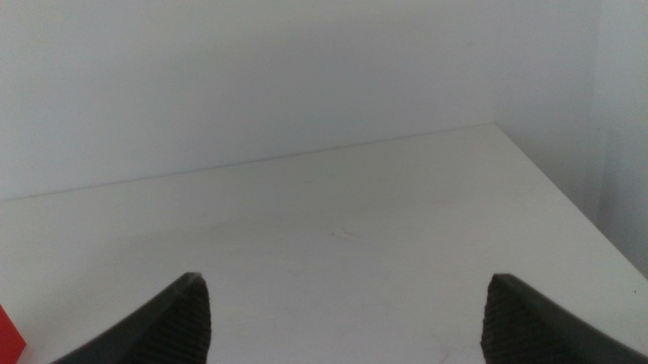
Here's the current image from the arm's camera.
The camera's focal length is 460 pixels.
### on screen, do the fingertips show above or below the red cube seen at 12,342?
Above.

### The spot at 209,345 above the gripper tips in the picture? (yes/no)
No.

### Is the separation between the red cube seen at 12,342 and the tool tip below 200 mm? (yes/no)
No.

